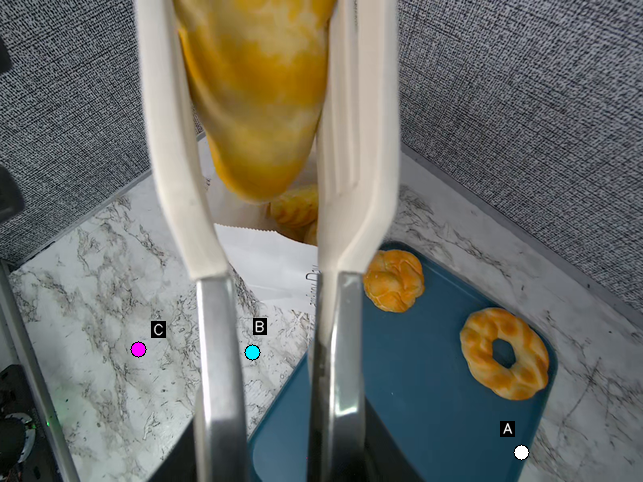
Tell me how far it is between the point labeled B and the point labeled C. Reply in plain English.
Straight-line distance, the point labeled B to the point labeled C: 0.181 metres.

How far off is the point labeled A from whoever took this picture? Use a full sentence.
The distance from the camera to the point labeled A is 0.369 metres.

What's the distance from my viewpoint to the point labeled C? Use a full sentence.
Along the camera's viewing axis, the point labeled C is 0.392 metres out.

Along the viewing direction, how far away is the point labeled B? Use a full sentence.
Measured from the camera, the point labeled B is 0.401 metres away.

